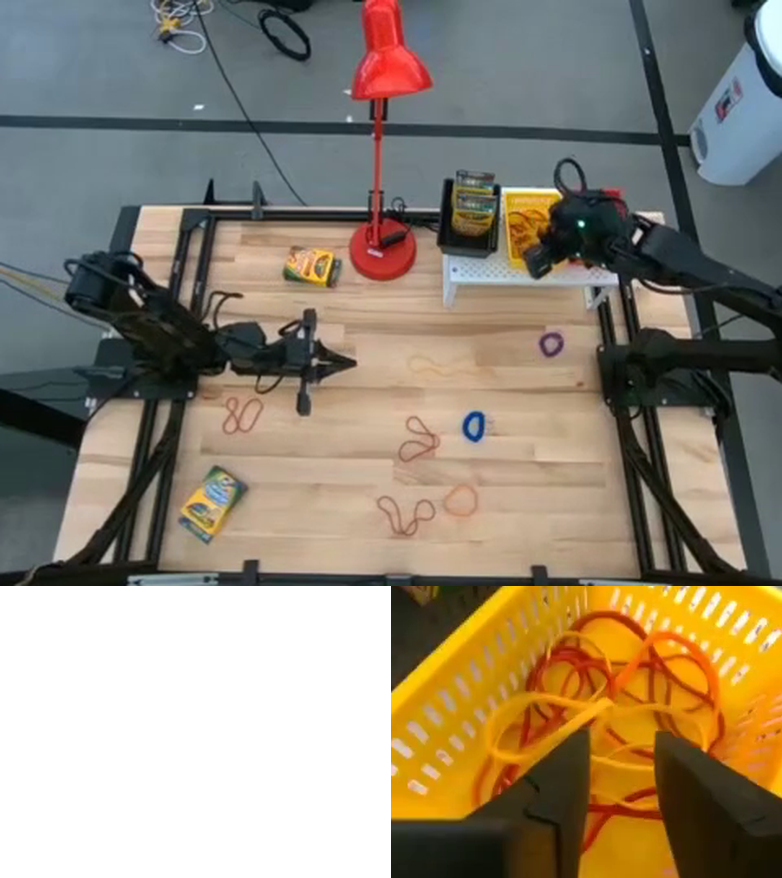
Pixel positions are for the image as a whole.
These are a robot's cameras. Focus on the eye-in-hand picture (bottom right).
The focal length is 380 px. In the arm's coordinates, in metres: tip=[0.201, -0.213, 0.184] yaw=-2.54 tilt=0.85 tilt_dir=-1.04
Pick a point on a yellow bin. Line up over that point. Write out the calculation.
Yellow bin: pixel (515, 695)
Where the gripper would land: (606, 788)
Gap right in the picture ≈ -0.041 m
Gap up in the picture ≈ 0.038 m
Picture right, in the arm's axes = (cos(yaw), sin(yaw)) = (cos(-2.54), sin(-2.54)) = (-0.824, -0.566)
Picture up, in the arm's axes = (-sin(yaw), cos(yaw)) = (0.566, -0.824)
Move = gap right × picture right + gap up × picture up = -0.041 × (-0.824, -0.566) + 0.038 × (0.566, -0.824) = (0.055, -0.008) m
Target = tip + move = (0.201, -0.213) + (0.055, -0.008) = (0.256, -0.221) m
Length of the move = √(0.055² + (-0.008)²) = 0.056 m
Already lined up (within 0.02 m)? 0.056 ≥ 0.02, so no
